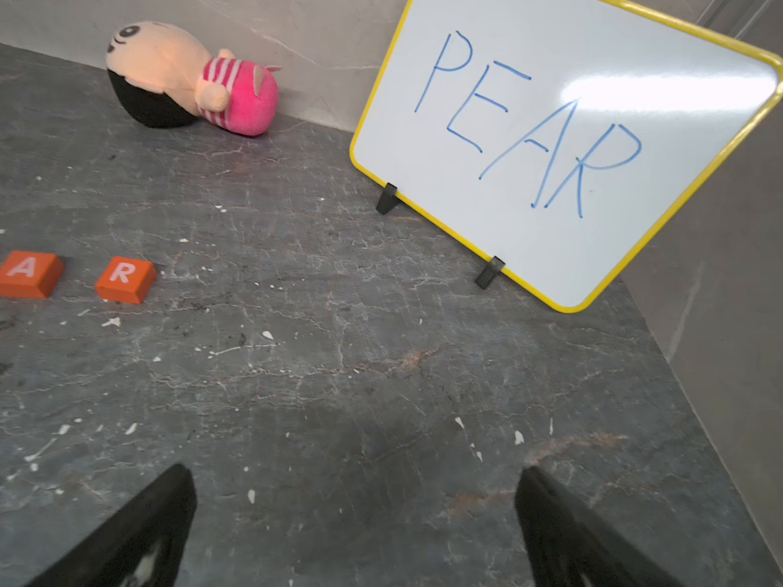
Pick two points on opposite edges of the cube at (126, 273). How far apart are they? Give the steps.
True size ≈ 3.3 cm
Opposite edges: (122, 301), (129, 258)
Size in the image = √((129 - 122)² + (301 - 258)²) = 44 px
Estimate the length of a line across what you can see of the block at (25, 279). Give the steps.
True size ≈ 3.4 cm
Opposite edges: (25, 297), (27, 251)
Size in the image = √((27 - 25)² + (297 - 251)²) = 46 px
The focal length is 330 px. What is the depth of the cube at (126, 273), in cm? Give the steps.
Distance from the camera = focal length · true size / size in the image = 330 · 3.3 / 44 = 24.8 cm
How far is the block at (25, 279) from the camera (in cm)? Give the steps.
Distance from the camera = focal length · true size / size in the image = 330 · 3.4 / 46 = 24.4 cm
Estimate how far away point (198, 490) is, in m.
0.196
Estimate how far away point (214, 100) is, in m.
0.368
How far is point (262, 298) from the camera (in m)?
0.283
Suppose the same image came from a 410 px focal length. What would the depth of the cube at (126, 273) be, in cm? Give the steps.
Distance from the camera = focal length · true size / size in the image = 410 · 3.3 / 44 = 30.8 cm
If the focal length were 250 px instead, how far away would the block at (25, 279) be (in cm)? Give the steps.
Distance from the camera = focal length · true size / size in the image = 250 · 3.4 / 46 = 18.5 cm
